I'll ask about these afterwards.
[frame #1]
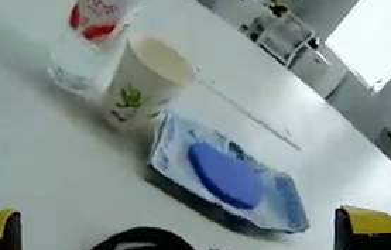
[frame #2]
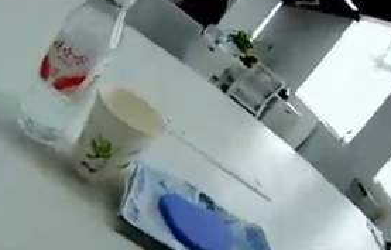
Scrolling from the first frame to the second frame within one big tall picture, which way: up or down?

up

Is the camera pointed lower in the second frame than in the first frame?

no

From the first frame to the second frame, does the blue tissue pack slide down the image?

yes

